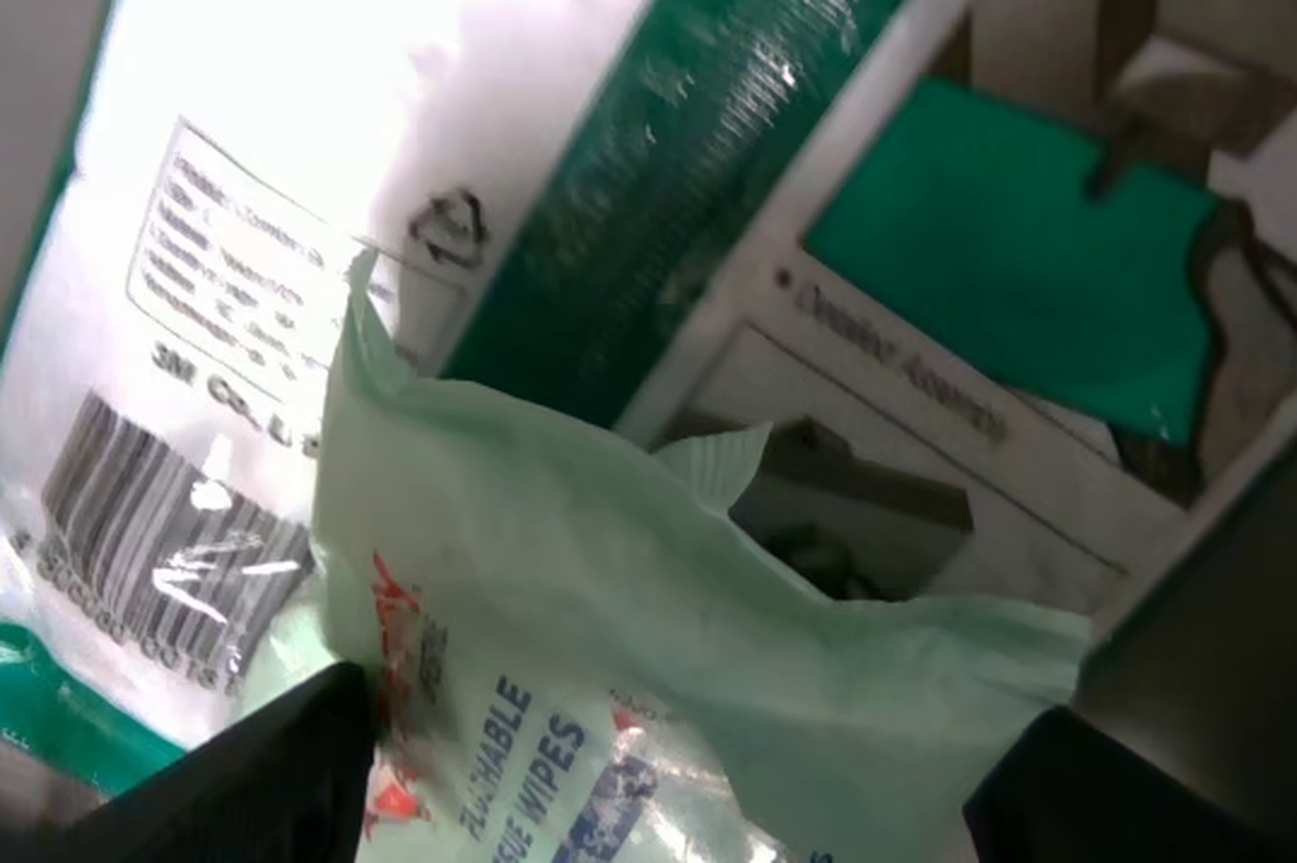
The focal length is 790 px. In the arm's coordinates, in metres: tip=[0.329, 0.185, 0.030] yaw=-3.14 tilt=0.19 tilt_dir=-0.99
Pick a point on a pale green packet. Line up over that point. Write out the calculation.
Pale green packet: pixel (613, 661)
Where the gripper would land: (646, 707)
Error right in the image ≈ -0.001 m
Error up in the image ≈ 0.017 m
Image right, in the arm's axes = (cos(yaw), sin(yaw)) = (cos(-3.14), sin(-3.14)) = (-1.000, -0.002)
Image up, in the arm's axes = (-sin(yaw), cos(yaw)) = (0.002, -1.000)
Move = error right × image right + error up × image up = -0.001 × (-1.000, -0.002) + 0.017 × (0.002, -1.000) = (0.001, -0.017) m
Goal = tip + move = (0.329, 0.185) + (0.001, -0.017) = (0.330, 0.168) m
Distance to move = √(0.001² + (-0.017)²) = 0.017 m
Lined up before the move (within 0.02 m)? 0.017 < 0.02, so yes
